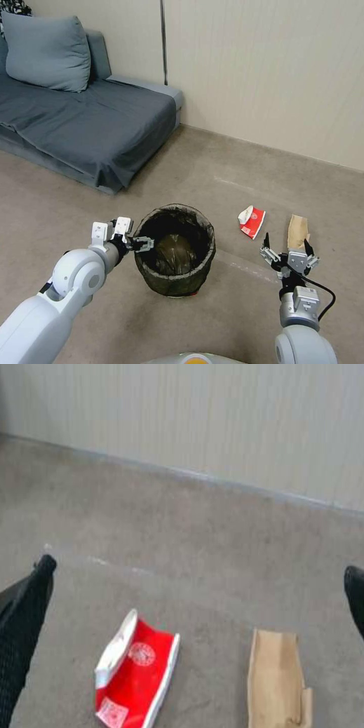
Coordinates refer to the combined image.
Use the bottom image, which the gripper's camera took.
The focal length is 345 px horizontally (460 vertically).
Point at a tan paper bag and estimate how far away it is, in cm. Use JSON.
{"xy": [276, 713], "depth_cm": 43.9}
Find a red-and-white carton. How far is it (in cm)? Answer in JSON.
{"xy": [139, 682], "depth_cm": 47.9}
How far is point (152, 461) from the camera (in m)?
1.021
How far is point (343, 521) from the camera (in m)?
0.925
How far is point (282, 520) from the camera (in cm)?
89.7
